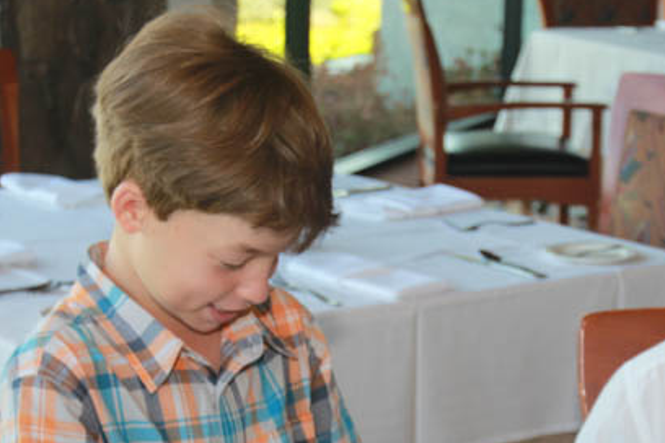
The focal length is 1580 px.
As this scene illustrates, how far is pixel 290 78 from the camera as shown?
1413 mm

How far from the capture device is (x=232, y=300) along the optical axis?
1.42m

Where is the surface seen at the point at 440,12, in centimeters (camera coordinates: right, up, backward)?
(54, 104, -791)

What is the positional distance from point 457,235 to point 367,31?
14.0 feet

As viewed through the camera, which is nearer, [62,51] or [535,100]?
[62,51]

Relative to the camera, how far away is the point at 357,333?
2.40 meters

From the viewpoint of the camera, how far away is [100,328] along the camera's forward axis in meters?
1.42

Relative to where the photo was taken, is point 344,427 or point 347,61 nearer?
point 344,427

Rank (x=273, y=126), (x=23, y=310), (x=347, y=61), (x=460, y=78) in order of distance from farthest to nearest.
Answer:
(x=460, y=78) > (x=347, y=61) > (x=23, y=310) > (x=273, y=126)

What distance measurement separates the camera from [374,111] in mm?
7372

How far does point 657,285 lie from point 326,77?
4.25m

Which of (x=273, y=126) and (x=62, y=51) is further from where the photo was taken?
(x=62, y=51)

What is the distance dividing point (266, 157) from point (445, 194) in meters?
1.82

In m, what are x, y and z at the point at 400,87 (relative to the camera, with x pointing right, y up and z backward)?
(0.32, 0.63, -7.49)

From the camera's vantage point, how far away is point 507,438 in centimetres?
263

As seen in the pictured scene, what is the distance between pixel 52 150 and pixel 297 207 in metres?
3.27

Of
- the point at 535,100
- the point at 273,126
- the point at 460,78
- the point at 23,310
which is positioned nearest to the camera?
the point at 273,126

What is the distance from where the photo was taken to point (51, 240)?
2.81m

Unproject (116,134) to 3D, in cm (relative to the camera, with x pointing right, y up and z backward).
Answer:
(-19, 7, -140)

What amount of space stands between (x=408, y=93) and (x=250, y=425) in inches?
242

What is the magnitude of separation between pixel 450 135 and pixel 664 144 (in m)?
1.66

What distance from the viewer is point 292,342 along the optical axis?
1.55 metres

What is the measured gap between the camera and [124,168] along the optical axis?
1401 mm
